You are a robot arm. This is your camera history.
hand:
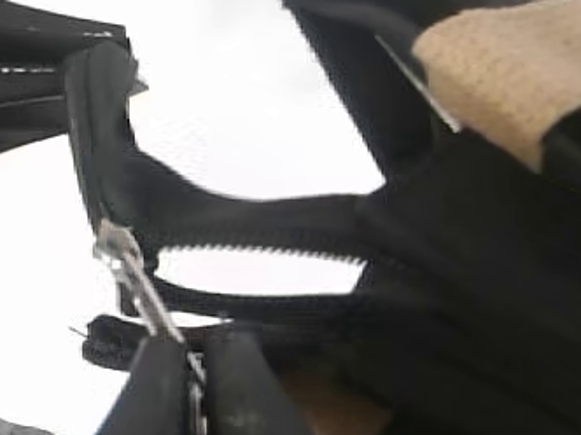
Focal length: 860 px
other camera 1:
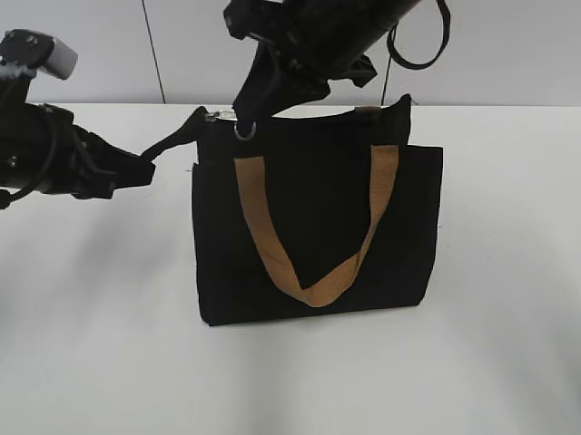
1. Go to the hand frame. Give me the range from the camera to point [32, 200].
0.439 m
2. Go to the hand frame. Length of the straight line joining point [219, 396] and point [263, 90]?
0.284 m
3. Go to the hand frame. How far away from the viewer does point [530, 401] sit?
0.151 m
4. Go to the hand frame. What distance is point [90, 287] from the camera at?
0.419 m
